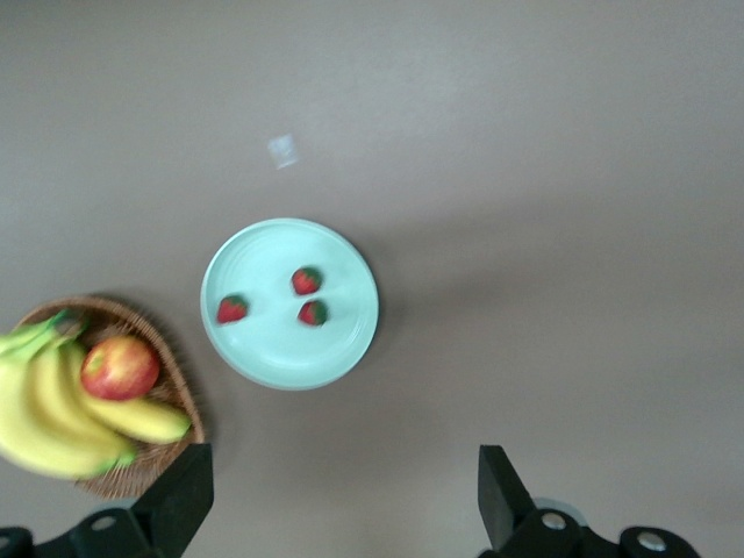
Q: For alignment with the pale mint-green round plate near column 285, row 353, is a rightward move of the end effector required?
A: No.
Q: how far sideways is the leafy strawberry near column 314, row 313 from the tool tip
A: 6 cm left.
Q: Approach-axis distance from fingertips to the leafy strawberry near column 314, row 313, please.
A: 34 cm.
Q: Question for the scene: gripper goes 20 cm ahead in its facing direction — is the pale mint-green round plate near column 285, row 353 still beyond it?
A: Yes.
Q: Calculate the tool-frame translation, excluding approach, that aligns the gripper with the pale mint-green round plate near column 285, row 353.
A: 10 cm left, then 5 cm down.
